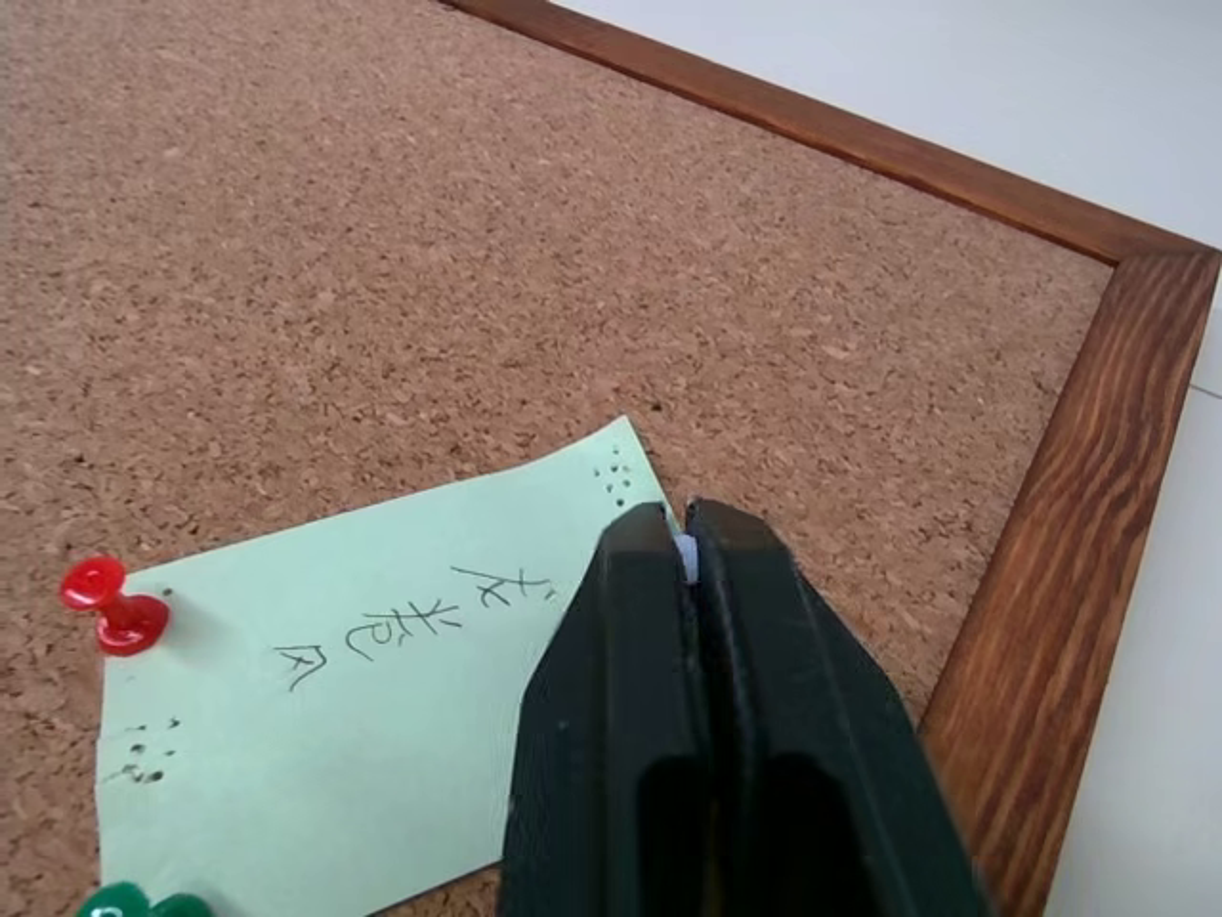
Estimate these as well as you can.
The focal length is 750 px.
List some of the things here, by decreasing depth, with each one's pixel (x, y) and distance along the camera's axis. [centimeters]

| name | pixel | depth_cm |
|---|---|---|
| cork board | [270, 264] | 14.0 |
| red push pin | [126, 625] | 9.3 |
| light green paper note | [323, 719] | 9.0 |

